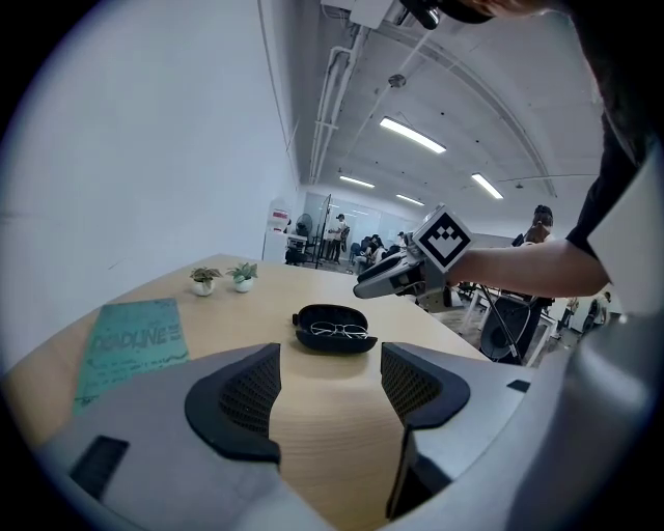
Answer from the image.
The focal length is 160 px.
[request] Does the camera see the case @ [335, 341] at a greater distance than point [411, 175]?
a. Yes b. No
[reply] b
